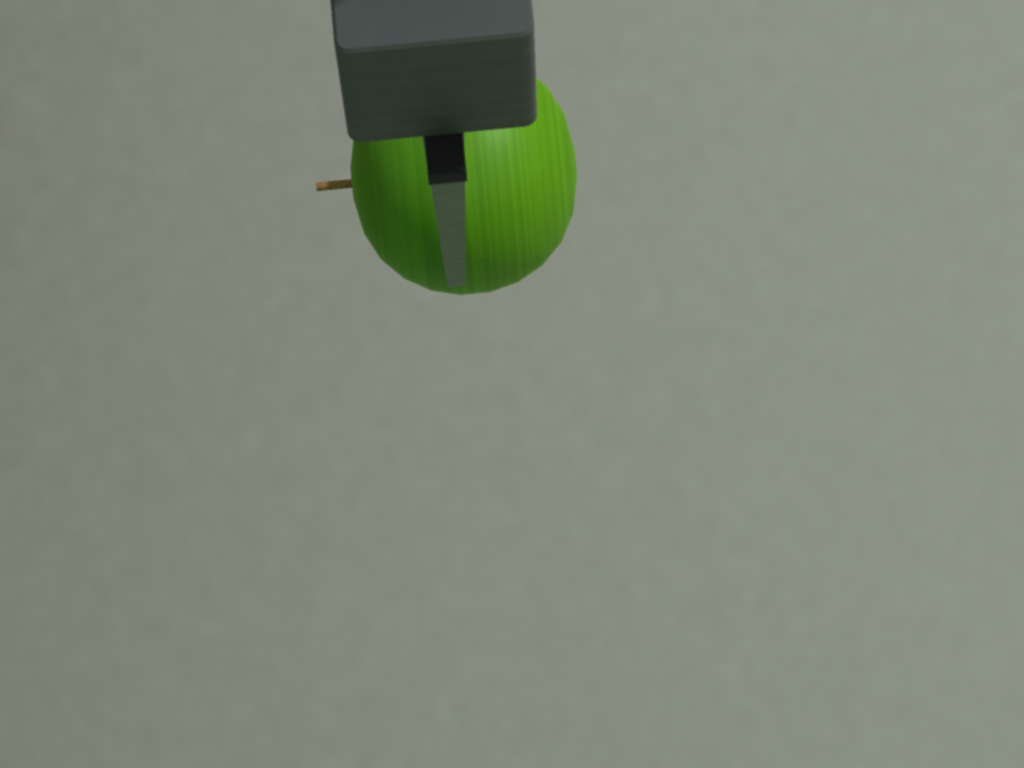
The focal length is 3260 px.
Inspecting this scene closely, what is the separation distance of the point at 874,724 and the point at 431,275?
90.8 cm

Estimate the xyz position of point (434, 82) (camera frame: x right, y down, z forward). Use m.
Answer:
(-0.018, -0.070, 0.756)

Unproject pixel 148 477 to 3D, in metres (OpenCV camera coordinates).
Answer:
(-0.203, 0.052, 1.821)

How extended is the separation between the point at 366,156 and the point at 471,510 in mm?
919

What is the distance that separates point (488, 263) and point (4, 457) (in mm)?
968

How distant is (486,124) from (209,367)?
3.549 ft

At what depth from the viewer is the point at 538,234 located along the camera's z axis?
90.3cm

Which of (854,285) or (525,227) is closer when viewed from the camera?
(525,227)

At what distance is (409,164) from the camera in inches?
35.12

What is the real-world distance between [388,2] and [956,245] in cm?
116.1

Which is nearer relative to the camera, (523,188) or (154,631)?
(523,188)

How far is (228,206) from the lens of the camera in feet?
6.181

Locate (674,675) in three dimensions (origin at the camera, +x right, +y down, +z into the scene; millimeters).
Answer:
(88, 158, 1775)

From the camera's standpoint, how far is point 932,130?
6.225 feet

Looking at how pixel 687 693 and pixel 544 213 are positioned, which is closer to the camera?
pixel 544 213

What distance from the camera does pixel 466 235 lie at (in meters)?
0.894

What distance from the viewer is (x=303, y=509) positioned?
181.3 cm

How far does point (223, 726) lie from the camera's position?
5.796ft

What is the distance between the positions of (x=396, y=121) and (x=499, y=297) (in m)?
1.088

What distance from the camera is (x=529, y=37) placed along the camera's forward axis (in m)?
0.742

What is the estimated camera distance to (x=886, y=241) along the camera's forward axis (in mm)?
1871
